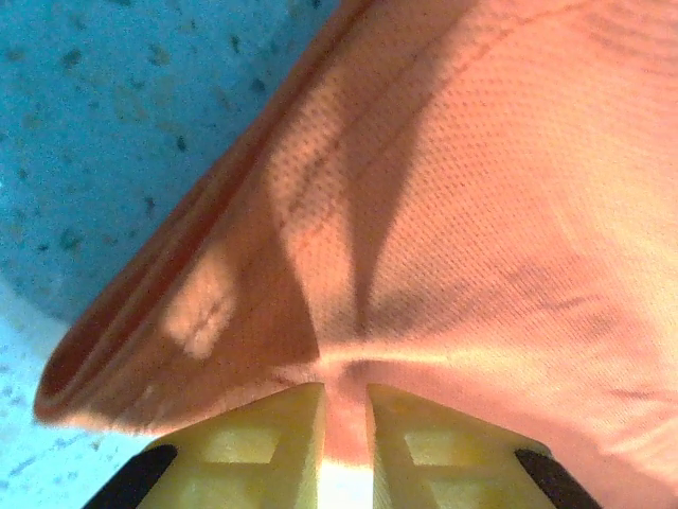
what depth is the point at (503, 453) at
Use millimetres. The distance between the lens and the point at (503, 453) is 62 millimetres.
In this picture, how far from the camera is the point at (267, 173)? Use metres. From the viewpoint of this photo, the point at (267, 173) is 0.065 metres away.
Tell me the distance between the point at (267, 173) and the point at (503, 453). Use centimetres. distance from the point at (267, 173) to the point at (503, 453) is roughly 5.6 centimetres
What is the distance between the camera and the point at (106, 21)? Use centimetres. The point at (106, 21) has a depth from the camera of 4.9 centimetres.
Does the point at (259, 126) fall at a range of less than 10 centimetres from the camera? Yes
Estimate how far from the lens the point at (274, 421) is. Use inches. The estimated depth of the point at (274, 421) from the camera is 2.8 inches.
